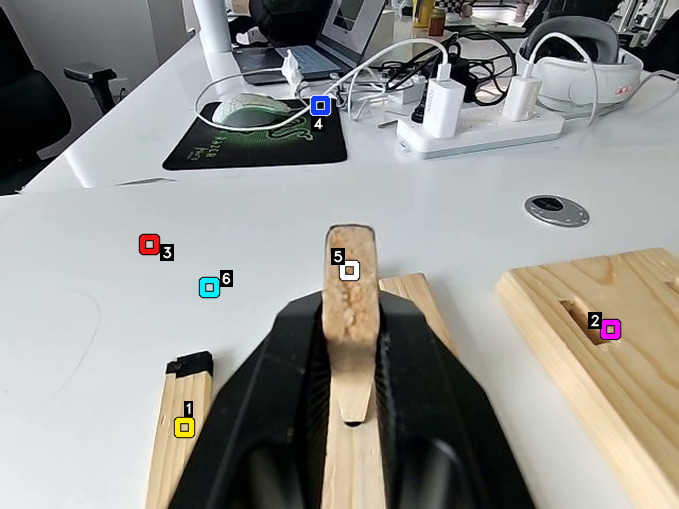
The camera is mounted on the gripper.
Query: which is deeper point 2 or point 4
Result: point 4
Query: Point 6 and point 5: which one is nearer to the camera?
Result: point 5
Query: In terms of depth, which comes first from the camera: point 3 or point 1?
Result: point 1
